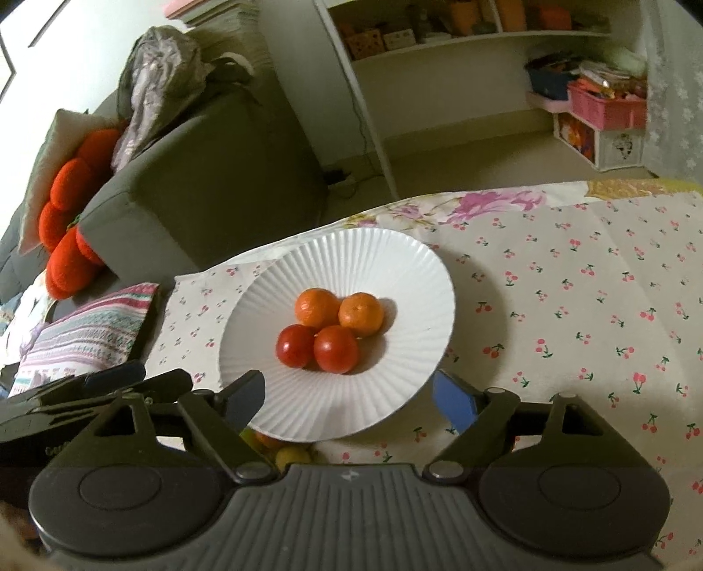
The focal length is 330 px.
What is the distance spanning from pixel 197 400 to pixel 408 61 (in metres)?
1.214

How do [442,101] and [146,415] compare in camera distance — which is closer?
[146,415]

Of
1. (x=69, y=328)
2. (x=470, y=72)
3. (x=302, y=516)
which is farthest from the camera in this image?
(x=470, y=72)

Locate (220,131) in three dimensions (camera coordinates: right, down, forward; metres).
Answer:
(-0.245, -0.320, 0.532)

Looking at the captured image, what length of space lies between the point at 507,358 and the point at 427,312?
0.076m

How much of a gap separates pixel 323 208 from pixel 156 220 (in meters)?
0.738

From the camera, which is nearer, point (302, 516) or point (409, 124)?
point (302, 516)

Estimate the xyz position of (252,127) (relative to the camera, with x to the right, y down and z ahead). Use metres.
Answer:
(-0.218, -0.389, 0.646)

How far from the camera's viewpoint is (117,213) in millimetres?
370

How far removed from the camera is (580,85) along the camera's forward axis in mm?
650

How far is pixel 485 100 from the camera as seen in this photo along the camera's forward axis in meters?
0.997

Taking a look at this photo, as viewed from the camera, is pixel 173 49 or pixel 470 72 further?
pixel 470 72

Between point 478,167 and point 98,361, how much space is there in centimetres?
116.8

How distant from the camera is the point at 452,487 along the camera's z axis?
5.2 centimetres

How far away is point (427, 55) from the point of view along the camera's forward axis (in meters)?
0.885

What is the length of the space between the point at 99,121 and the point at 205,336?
0.748 m

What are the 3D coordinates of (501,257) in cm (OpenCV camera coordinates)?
(15.2, -4.2, 29.8)

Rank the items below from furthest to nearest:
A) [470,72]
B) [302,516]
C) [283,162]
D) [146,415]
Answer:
[470,72] → [283,162] → [146,415] → [302,516]

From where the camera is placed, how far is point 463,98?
1.002 m

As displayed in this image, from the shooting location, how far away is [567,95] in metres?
0.746

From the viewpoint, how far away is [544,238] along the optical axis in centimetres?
29.1

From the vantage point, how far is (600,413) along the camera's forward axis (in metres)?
0.172

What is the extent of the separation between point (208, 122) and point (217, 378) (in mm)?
459
